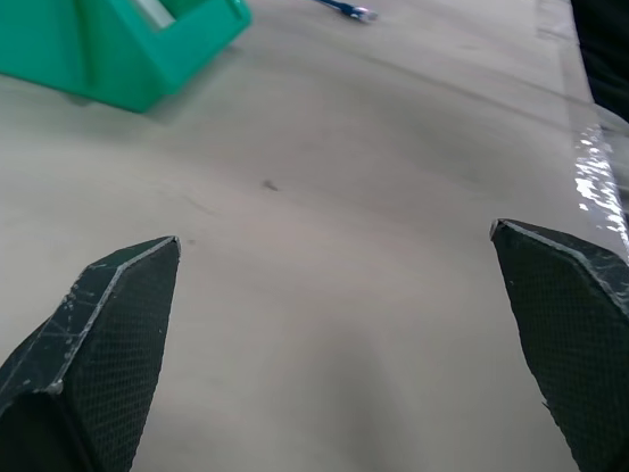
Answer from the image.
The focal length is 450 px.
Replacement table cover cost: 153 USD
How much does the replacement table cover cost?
153 USD
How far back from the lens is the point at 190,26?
roughly 24.2cm
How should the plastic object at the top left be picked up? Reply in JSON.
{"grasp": "pinch one of its edges or walls", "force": "gentle", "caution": "part of it is out of view, so move the camera to see it all first"}
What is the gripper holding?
Nothing, it's open and empty.
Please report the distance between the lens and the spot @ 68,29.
roughly 21.4cm
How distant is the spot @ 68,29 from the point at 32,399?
roughly 22.1cm
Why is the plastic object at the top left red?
It isn't red; the plastic object at the top left is green.
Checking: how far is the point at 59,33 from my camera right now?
roughly 21.8cm
